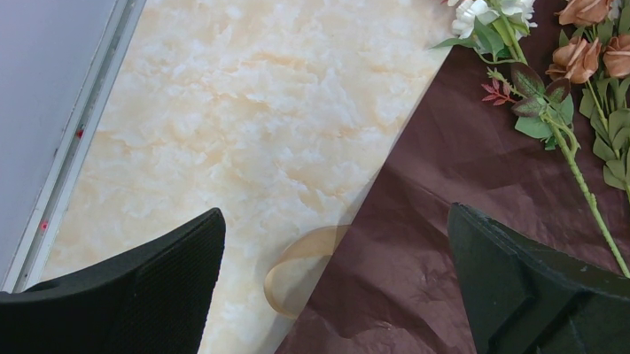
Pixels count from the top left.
Question: Reading this image like a line of English text, which would you reach first, the long green flower stem @ (557, 127) or the tan ribbon @ (317, 244)?
Answer: The tan ribbon

Question: To swap the tan ribbon @ (317, 244) and the long green flower stem @ (557, 127), which way should someone at the camera slide the long green flower stem @ (557, 127), right or left?
Answer: Left

Question: Suppose you tipped the photo onto its side so its top edge faced right. Which of the tan ribbon @ (317, 244) or the long green flower stem @ (557, 127) would sit nearer the left edge?
Answer: The tan ribbon

